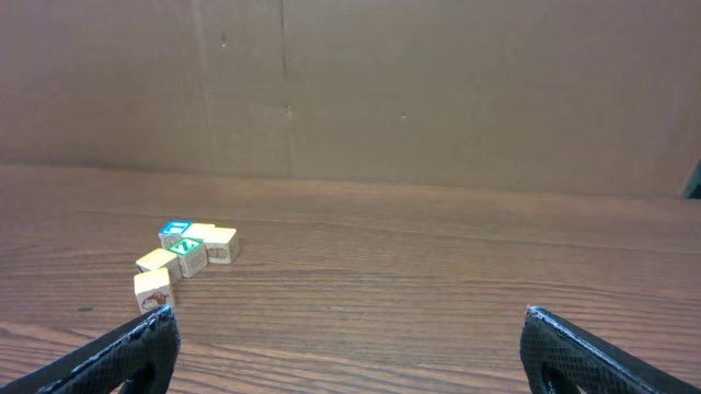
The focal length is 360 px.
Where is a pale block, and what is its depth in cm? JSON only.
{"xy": [161, 258], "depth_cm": 37.3}
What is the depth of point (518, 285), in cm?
38.3
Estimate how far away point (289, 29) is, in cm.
54.3
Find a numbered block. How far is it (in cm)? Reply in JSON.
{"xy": [151, 282], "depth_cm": 33.8}
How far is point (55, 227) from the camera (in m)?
0.49
